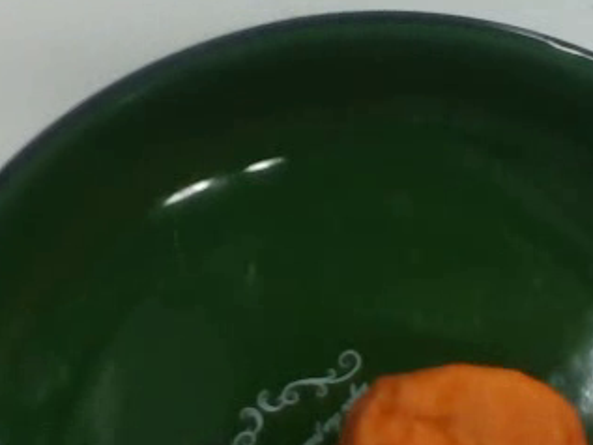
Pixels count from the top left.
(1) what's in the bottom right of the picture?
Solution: a lumpy orange object, partly cut off
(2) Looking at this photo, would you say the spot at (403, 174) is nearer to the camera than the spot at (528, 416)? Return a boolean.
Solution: false
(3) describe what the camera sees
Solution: A shiny dark green dish fills most of the view, resting on a pale surface. A lumpy orange object sits in it at the bottom right, cut off by the frame, next to some pale scroll-like decoration. A couple of bright reflections show on the glaze.
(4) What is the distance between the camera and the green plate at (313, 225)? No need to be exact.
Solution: 0.28 metres
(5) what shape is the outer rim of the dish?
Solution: curved, looks round
